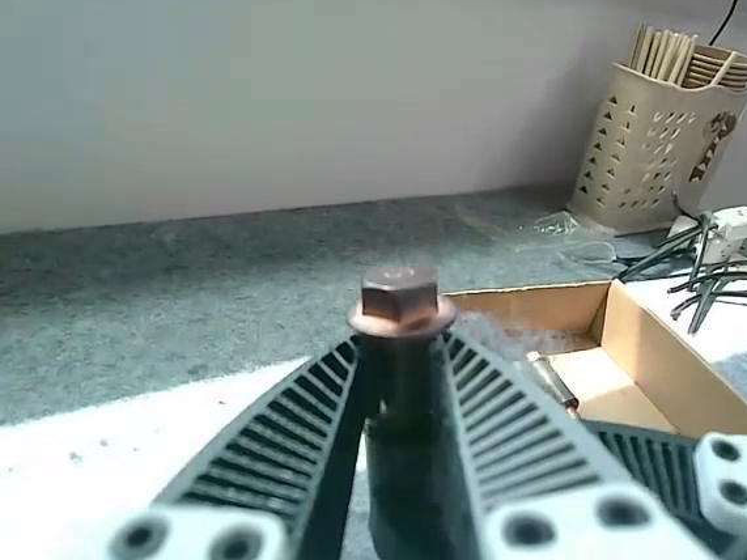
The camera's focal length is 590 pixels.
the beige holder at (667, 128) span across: 14.2 cm
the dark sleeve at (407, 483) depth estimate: 11.7 cm
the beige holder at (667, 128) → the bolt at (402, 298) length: 54.0 cm
